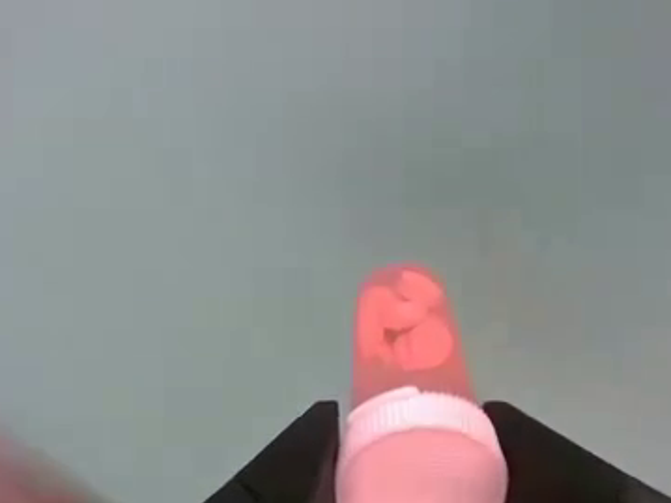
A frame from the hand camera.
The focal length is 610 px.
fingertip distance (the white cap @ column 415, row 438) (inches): 1.1
